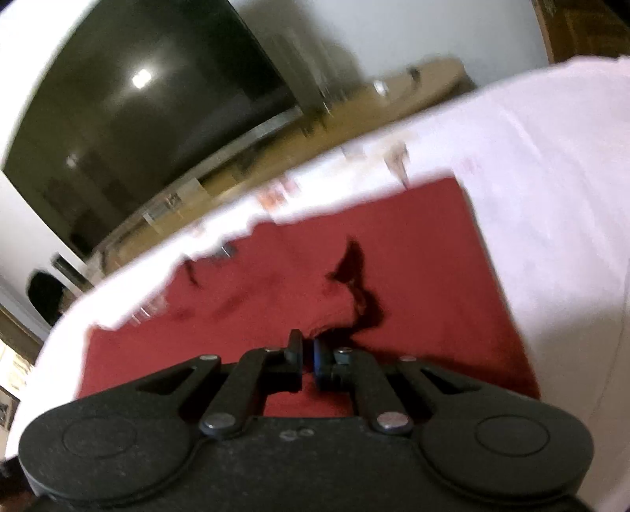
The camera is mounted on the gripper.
Q: How much extra depth does the point at (480, 269) have over the point at (529, 339) in cm? Roughly is fine.
A: ~3 centimetres
Q: Say which is more distant from the camera: the point at (337, 261) or the point at (282, 95).
A: The point at (282, 95)
Q: Depth of the point at (131, 191) from the viewer in cm? Roughly is fine.
A: ~84 centimetres
Q: So how far away from us is the point at (171, 306) in this picture in cm? Roughly is fine.
A: ~28 centimetres
Q: Compute the depth of the point at (102, 96) in camera coordinates. In cm, please. Roughly is fine.
A: ~59 centimetres
